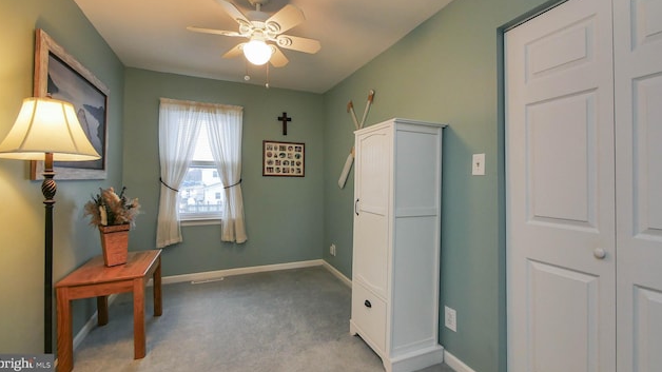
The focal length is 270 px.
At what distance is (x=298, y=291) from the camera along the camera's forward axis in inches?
120

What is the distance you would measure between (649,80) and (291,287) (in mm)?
3121

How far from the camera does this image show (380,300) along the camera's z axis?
6.25 ft

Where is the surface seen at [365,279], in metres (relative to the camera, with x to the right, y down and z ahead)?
(0.26, 0.71, 2.08)

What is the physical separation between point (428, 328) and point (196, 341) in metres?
1.73

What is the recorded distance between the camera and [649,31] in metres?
1.10

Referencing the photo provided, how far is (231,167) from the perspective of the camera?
346 cm

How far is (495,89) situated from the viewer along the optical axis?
1.61 meters

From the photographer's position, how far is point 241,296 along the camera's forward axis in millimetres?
2906

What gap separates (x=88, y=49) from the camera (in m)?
2.17

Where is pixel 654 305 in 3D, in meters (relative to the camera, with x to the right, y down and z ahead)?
(1.27, 0.47, 1.09)

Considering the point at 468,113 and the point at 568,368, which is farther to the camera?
the point at 468,113

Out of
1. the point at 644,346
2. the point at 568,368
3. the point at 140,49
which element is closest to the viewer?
the point at 644,346

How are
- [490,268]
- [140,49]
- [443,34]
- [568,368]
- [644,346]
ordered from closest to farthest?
[644,346]
[568,368]
[490,268]
[443,34]
[140,49]

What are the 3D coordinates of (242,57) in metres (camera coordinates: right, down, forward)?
(-0.90, -1.32, 2.80)

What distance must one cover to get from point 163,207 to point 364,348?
264cm

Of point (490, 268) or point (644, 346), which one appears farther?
point (490, 268)

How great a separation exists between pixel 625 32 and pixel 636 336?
1.26 meters

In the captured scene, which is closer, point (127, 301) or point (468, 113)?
point (468, 113)

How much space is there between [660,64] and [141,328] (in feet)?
10.0

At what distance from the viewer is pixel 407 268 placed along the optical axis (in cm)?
185

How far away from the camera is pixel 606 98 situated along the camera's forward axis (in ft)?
3.94

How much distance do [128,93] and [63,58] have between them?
4.85 ft
